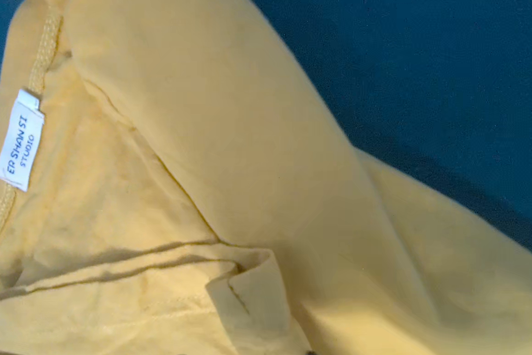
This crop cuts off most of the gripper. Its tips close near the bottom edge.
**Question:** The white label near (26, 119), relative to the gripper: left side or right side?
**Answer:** left

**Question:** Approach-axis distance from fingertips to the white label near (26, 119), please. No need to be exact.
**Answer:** 8 centimetres

